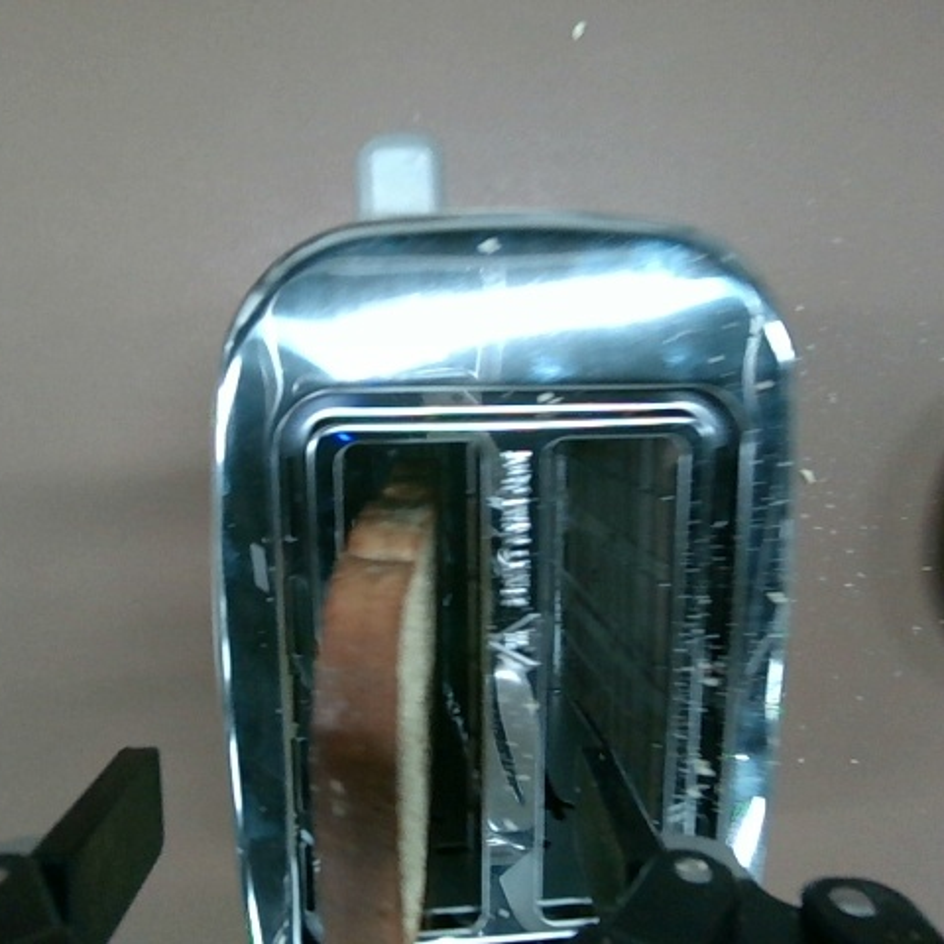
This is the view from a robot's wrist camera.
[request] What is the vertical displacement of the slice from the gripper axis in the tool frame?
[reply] I'd say 0.024 meters up.
